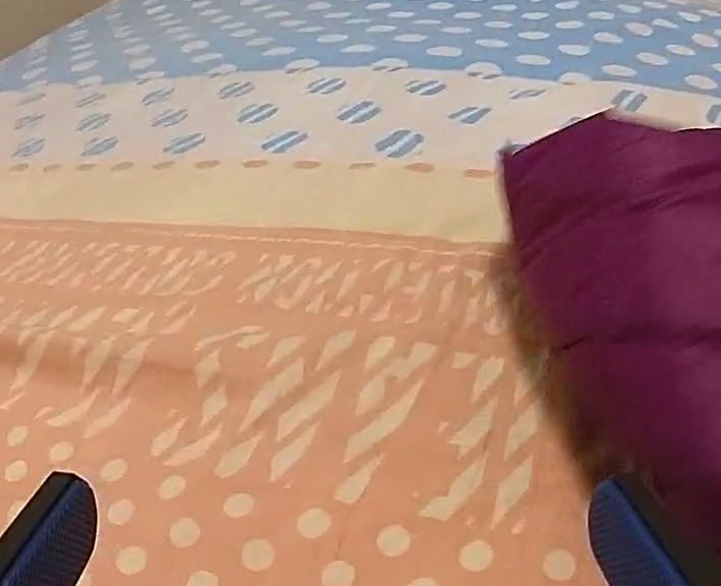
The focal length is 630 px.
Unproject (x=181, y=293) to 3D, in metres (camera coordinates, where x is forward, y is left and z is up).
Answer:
(0.266, 0.078, 0.000)

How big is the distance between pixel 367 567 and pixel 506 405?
75 mm

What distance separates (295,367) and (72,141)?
0.301 meters

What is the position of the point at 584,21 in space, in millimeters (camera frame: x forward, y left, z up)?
(581, -234, 282)

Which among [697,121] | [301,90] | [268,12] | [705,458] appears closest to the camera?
[705,458]

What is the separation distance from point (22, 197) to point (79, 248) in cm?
9.6

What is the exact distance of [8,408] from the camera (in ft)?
0.706

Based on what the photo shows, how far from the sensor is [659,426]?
0.155 m

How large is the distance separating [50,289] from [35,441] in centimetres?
9.7

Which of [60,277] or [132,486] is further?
[60,277]

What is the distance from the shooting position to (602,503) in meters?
0.104

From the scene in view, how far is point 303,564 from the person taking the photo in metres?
0.165

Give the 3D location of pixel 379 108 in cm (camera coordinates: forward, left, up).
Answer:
(41.3, -1.4, 12.5)

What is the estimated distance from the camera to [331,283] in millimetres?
267

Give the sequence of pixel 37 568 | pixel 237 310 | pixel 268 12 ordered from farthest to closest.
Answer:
pixel 268 12 > pixel 237 310 > pixel 37 568

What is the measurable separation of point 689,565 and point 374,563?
0.343 ft

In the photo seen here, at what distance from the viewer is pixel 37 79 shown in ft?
1.847

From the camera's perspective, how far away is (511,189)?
0.233 metres

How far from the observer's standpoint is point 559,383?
8.41 inches

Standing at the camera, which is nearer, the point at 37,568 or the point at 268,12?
the point at 37,568

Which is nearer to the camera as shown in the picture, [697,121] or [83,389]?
[83,389]

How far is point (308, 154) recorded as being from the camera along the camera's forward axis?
1.197 feet

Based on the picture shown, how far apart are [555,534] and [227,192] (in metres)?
0.247
